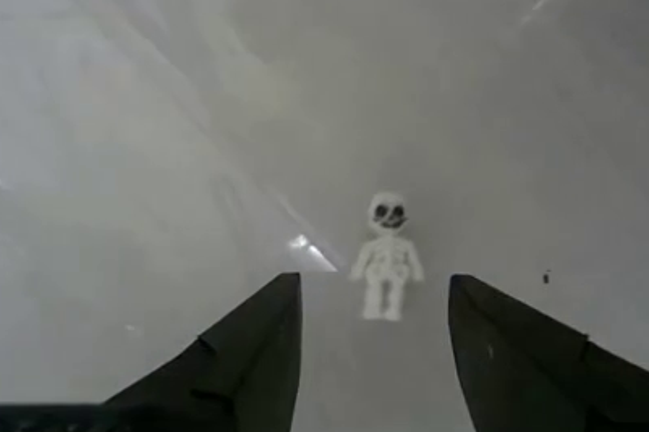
Laterally, the black-eyed skull lies away from the gripper tips by 0.7 cm to the right.
Laterally, the small white skeleton lies away from the gripper tips by 0.6 cm to the right.
In the pointing direction, the distance still to close between the jaws and the black-eyed skull is 4.7 cm.
